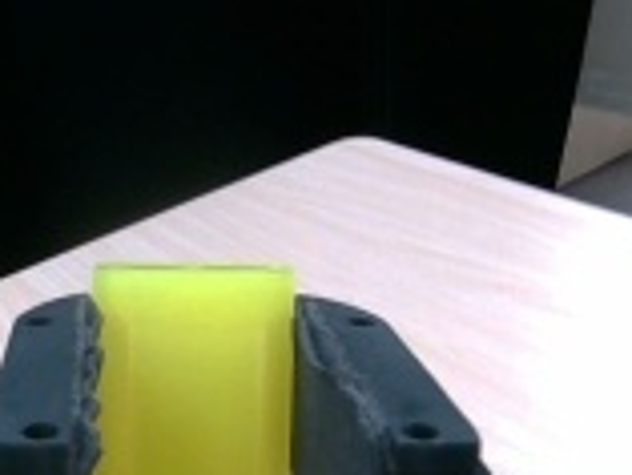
estimated depth of pixel [513, 344]: 470mm
depth of pixel [537, 271]: 534mm
depth at pixel [316, 130]: 1173mm
far object pixel [609, 299] vs pixel [577, 452]: pixel [609, 299]
